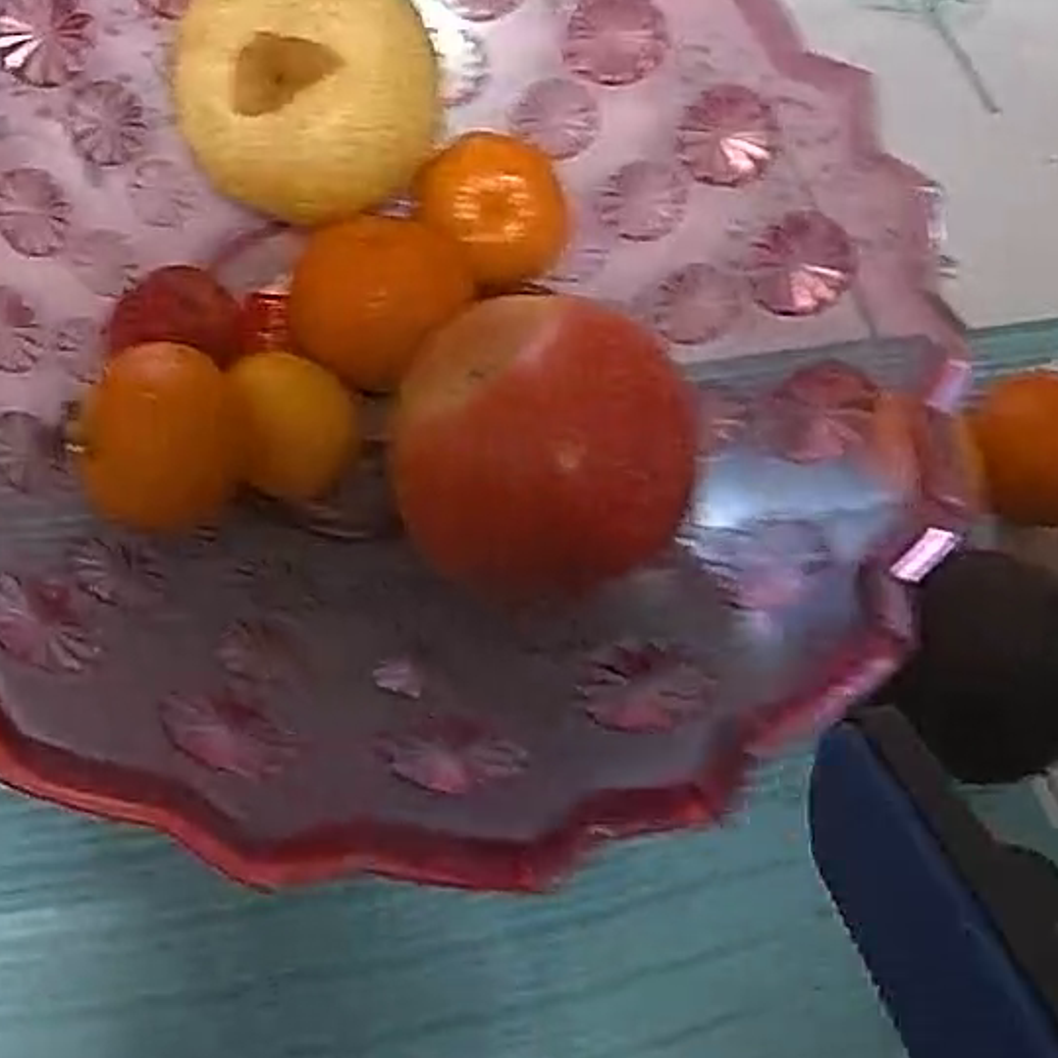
> Pick the item nearer the photo's left edge: the large red apple seen at column 544, row 446 or the yellow pear seen at column 303, row 75?
the yellow pear
> A robot computes the horizontal offset from the yellow pear seen at column 303, row 75 to the large red apple seen at column 544, row 446 in image pixels, with x increasing rightward. Is that offset negative or positive?
positive
> If a short strip of tape had to go all the way around its width, which is it less likely to reach around, the scalloped fruit plate seen at column 271, row 686 or the large red apple seen at column 544, row 446?
the scalloped fruit plate
> Should the robot plan a narrower path for the yellow pear seen at column 303, row 75 than for the scalloped fruit plate seen at column 271, row 686?
yes
